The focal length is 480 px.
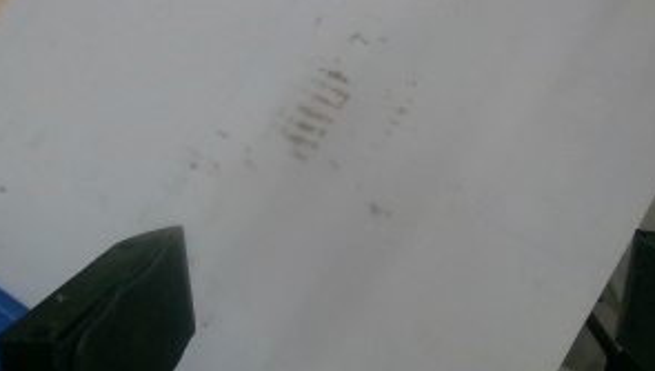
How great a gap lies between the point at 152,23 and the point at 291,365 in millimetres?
281

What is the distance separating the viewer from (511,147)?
1.115 feet

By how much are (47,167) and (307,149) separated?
19.8 centimetres

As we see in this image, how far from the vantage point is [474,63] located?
35.5 cm

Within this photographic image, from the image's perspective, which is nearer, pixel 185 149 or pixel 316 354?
pixel 316 354

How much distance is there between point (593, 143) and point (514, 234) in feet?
0.288

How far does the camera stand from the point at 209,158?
0.363 meters

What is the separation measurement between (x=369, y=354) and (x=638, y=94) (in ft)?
0.874

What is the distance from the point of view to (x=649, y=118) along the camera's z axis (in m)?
0.332

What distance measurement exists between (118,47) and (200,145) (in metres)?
0.106

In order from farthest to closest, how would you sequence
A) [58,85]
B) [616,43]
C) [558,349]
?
1. [58,85]
2. [616,43]
3. [558,349]

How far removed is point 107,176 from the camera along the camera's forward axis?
0.370 metres

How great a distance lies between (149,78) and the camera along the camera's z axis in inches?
15.02

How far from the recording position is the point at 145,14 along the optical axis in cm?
39.3

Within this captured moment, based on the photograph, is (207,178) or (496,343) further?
(207,178)

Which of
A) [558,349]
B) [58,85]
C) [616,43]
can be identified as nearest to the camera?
[558,349]

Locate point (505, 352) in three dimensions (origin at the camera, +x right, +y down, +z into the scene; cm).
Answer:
(12.1, 11.3, 31.4)

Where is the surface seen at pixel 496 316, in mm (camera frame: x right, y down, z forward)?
(116, 90, 319)

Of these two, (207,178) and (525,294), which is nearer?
(525,294)

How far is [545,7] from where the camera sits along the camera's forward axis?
356mm

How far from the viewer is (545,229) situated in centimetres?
32.6

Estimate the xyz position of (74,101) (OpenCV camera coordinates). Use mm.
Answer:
(-194, -64, 385)

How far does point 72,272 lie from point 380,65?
27.3 centimetres
